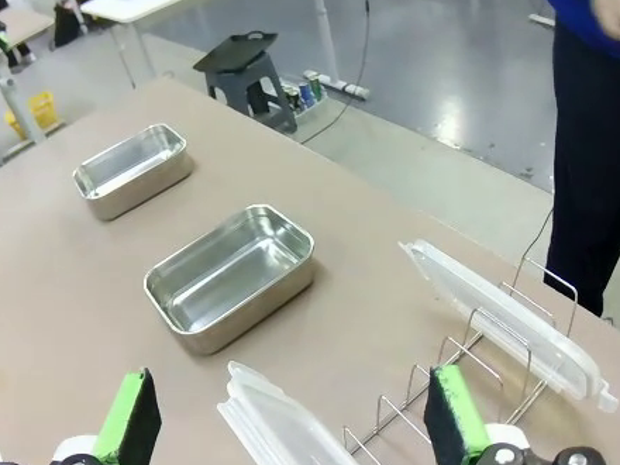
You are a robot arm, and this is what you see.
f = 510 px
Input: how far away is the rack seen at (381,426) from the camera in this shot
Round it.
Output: ~0.46 metres
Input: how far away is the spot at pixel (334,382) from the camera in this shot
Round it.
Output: ~0.50 metres
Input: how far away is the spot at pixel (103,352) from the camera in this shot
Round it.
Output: ~0.57 metres
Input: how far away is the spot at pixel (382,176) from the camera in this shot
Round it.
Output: ~2.18 metres
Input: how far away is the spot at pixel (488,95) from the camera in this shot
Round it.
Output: ~2.48 metres
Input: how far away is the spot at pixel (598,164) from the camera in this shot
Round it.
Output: ~0.82 metres
